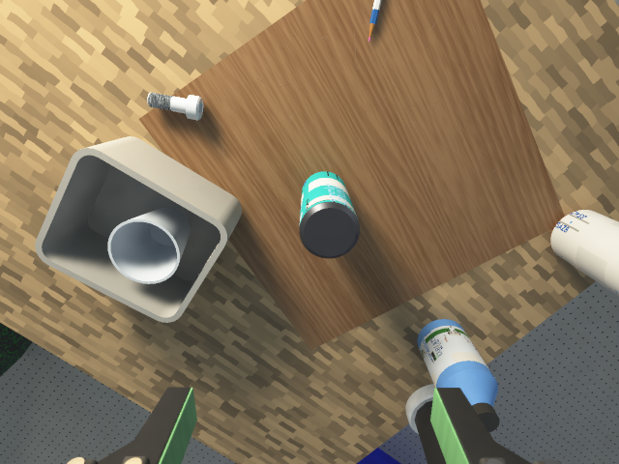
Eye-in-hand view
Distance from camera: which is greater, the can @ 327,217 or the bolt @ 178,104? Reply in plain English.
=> The bolt sits farther back.
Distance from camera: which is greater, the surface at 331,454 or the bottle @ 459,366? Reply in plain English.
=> The surface at 331,454 sits farther back.
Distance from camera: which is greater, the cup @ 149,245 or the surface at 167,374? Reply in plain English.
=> The surface at 167,374 sits farther back.
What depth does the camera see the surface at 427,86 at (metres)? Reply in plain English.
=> Close to 0.407 meters.
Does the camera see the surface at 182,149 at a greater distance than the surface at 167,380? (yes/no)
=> No
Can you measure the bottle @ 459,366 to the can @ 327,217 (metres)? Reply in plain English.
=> I'd say 0.255 meters.
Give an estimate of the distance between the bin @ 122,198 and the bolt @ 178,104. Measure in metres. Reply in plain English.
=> 0.138 meters or so.
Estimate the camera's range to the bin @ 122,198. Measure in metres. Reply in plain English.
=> The bin @ 122,198 sits about 0.449 meters away.
